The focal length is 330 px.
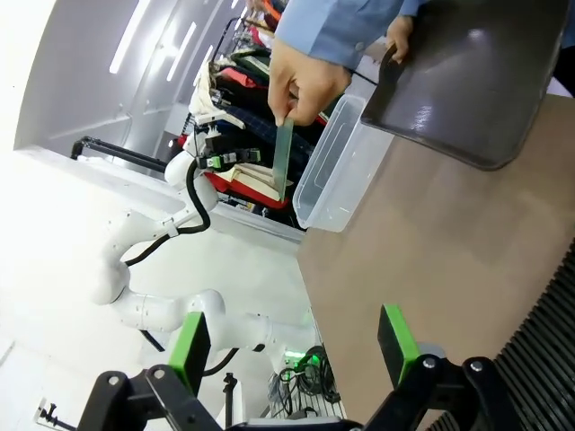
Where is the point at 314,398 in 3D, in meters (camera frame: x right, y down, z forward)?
(0.078, 0.507, 0.837)

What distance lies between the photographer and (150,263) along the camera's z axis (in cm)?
195.6

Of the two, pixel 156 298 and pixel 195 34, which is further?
pixel 195 34

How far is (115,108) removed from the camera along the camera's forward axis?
3.204m

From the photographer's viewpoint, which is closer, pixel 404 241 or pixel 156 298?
pixel 404 241

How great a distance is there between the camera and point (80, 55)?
75.27 inches

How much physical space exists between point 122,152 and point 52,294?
1.213m

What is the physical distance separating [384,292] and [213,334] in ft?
1.769

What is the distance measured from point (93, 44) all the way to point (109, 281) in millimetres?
2311

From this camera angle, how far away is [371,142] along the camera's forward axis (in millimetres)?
667

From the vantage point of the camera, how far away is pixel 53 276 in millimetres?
1901

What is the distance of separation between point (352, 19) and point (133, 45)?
353.6 cm

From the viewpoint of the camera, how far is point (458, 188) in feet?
1.451

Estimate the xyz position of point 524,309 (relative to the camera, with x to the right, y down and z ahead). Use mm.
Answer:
(252, 93, 271)

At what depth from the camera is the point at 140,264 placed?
1.949 meters

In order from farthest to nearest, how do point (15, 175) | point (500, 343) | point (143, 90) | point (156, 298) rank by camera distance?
point (143, 90) > point (15, 175) > point (156, 298) > point (500, 343)

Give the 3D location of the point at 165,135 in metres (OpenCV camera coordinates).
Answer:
(-2.514, -1.797, 6.183)

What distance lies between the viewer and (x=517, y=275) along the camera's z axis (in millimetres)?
297

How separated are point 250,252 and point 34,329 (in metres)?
2.099

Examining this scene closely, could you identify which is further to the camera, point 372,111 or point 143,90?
point 143,90

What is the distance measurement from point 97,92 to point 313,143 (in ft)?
7.220

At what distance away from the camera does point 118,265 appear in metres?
0.855

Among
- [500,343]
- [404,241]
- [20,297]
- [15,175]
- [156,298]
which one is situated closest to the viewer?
[500,343]
